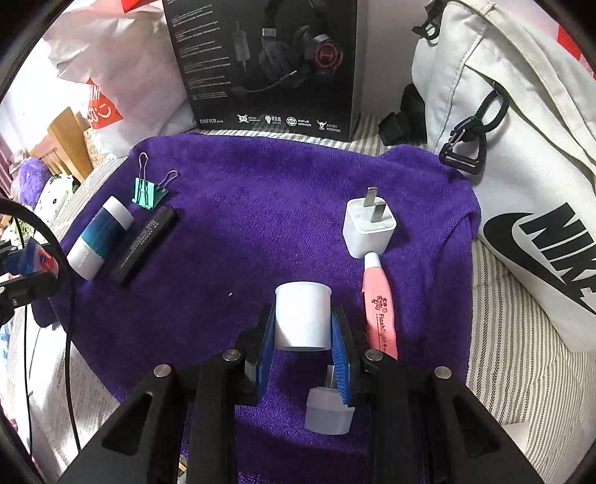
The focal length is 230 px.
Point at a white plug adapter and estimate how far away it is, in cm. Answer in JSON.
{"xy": [369, 225], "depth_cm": 12.5}
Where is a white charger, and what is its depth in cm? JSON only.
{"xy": [330, 410], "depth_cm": 8.4}
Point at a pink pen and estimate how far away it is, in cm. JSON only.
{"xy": [380, 309], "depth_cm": 11.5}
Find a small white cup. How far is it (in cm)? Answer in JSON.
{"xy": [303, 317], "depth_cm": 10.1}
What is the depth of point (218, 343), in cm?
12.0
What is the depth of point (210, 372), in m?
0.07
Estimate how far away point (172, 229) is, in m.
0.17
